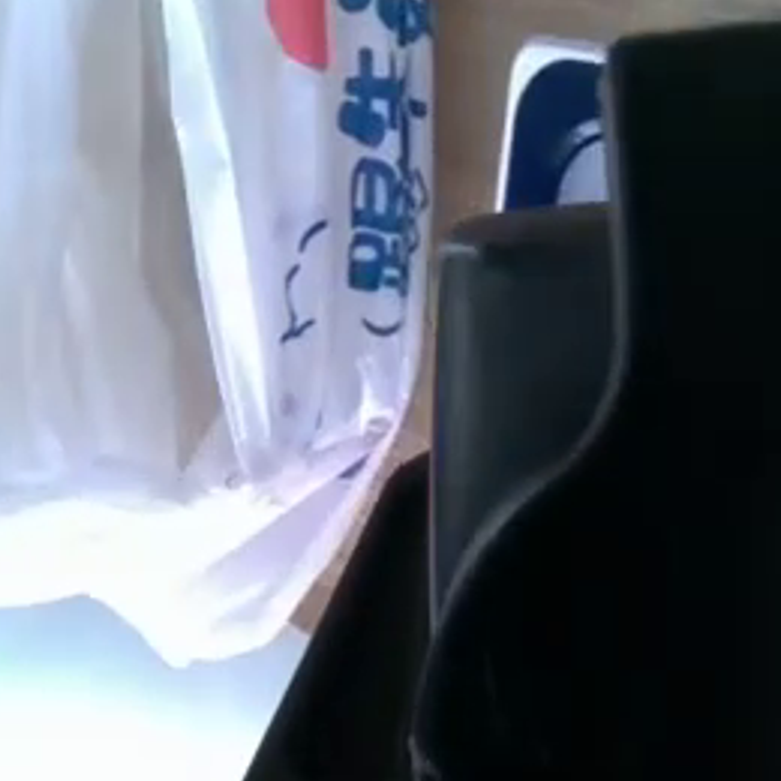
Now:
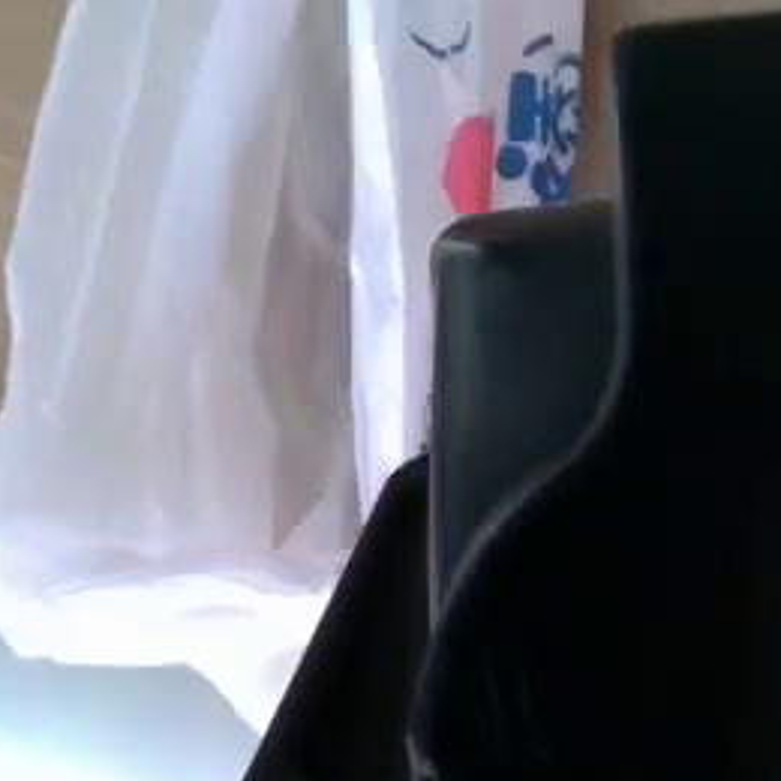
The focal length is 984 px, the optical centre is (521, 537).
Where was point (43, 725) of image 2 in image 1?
[58, 674]
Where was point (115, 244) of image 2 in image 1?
out of view
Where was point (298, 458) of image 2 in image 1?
[198, 367]
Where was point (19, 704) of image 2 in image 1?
[32, 656]
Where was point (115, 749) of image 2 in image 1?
[130, 692]
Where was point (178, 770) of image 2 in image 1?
[194, 707]
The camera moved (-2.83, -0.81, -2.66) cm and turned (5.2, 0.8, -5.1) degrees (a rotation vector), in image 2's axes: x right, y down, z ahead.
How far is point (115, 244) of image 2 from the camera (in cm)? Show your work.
In image 1: out of view, so can't triangulate
Depth by eye ~ 33.3 cm
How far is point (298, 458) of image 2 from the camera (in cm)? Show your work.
In image 1: (198, 367)
Lens distortion: small
Corrected for the turn = (198, 367) rotated by (-5.2, -0.8, 5.1) degrees = (199, 429)
Disparity in x = 199 - 298 = -99 px
Pixels from centre = 199 - 521 = -322 px
Depth = (focal length * move right - pixels from centre * move ahead) / disparity = (984 * (-2.83) - (-322) * (-2.66)) / (-99) = (-2784.72 - 856.52) / (-99) = -3641.24 / (-99) = 36.8 cm
